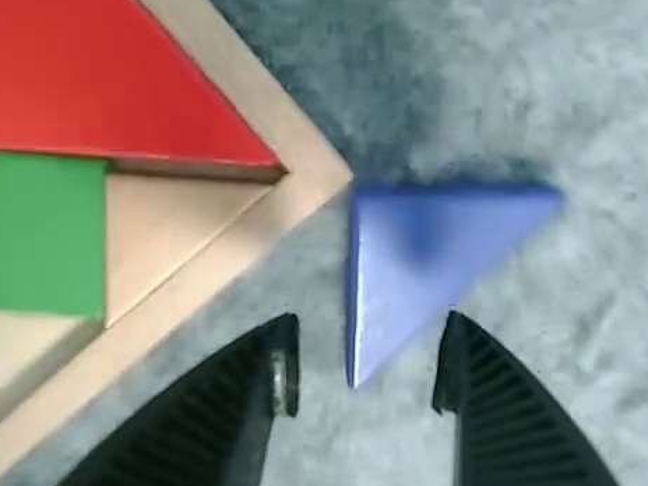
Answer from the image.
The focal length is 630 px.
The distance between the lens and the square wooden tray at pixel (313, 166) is 13.3cm.
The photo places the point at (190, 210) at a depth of 13.4cm.
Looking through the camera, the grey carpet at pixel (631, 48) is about 13.4cm away.
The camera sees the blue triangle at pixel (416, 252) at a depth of 14.2cm.
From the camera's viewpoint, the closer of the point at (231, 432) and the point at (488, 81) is the point at (231, 432).
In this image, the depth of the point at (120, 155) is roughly 13.0cm.
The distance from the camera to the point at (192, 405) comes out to 9.9cm.
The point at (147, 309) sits 14.1cm from the camera.
